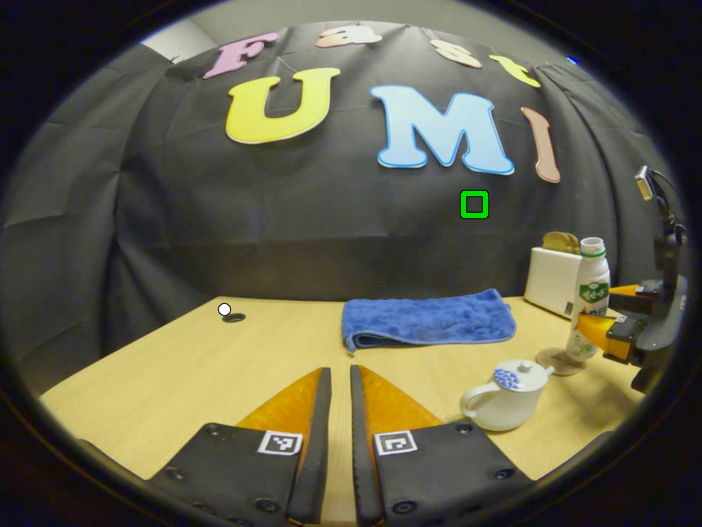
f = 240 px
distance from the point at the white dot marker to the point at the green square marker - 73.6 centimeters.
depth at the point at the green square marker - 54.3 centimeters.
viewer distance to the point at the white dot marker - 53.7 centimeters.
